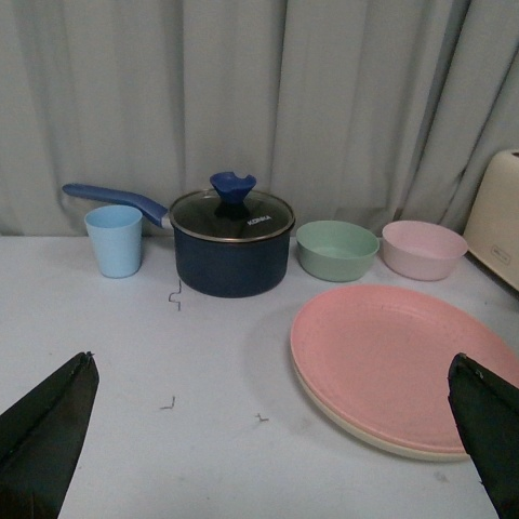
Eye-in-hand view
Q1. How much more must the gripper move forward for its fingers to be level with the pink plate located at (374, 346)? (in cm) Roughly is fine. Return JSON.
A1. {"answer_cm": 29}

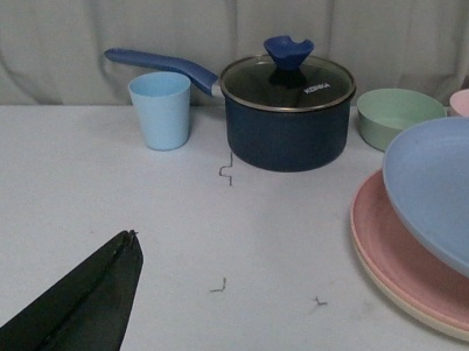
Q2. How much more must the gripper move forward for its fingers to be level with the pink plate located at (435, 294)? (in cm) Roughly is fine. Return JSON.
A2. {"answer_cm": 20}

